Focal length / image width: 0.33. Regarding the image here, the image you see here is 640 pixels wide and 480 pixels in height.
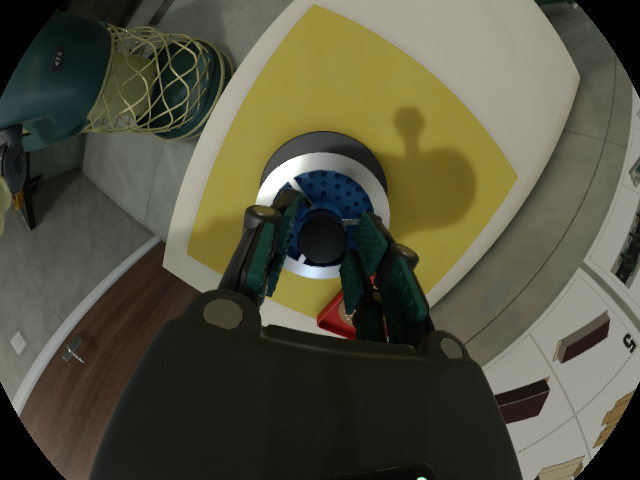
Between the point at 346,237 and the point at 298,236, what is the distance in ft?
0.10

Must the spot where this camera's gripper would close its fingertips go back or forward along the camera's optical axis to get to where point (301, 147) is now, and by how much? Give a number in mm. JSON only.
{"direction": "forward", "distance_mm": 72}

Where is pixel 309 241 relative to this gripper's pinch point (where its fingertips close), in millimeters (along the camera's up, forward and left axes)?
(3, 4, 8)

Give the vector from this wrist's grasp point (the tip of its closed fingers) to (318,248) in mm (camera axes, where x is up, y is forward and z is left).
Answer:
(-1, 6, 2)

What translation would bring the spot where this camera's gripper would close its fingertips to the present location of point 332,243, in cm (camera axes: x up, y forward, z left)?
(0.2, 0.4, -0.6)

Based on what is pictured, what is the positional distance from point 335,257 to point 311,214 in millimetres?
32

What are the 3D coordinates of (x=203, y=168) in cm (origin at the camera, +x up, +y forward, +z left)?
(9.0, 22.8, 14.7)

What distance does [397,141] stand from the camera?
204 millimetres

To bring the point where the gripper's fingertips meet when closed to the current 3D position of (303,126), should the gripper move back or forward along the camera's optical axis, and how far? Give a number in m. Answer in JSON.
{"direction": "forward", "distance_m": 0.072}

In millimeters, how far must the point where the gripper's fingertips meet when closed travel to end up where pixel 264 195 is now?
61

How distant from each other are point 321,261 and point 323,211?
33 millimetres

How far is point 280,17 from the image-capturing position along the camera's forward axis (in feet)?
0.46

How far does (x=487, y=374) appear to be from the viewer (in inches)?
6.75

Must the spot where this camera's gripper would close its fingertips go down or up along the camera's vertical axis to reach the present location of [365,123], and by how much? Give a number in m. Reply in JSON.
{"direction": "up", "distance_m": 0.128}

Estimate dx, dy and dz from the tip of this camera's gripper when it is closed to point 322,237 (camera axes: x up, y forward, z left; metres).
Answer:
(0.006, 0.002, 0.000)

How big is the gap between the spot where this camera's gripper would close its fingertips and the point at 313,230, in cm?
1.1

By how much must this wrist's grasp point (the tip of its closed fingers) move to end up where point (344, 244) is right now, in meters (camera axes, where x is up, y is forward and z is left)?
(0.001, 0.004, -0.014)

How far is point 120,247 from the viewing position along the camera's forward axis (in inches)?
36.82

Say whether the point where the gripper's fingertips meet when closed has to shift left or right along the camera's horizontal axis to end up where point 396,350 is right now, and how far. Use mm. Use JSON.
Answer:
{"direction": "right", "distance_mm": 17}

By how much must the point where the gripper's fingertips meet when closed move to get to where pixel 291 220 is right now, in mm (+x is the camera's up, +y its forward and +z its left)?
(13, -36, 14)
